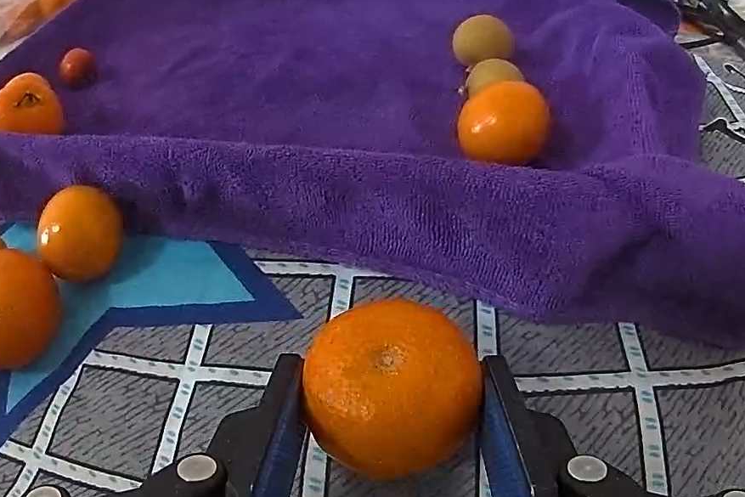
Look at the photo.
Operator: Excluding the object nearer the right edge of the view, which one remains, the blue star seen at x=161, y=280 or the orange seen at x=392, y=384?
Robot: The blue star
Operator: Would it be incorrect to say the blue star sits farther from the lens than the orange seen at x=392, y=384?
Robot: No
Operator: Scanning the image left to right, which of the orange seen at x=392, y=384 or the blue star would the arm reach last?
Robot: The orange
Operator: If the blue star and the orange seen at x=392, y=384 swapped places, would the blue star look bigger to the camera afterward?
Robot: Yes
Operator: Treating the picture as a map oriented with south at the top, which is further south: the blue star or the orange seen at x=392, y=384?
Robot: The blue star
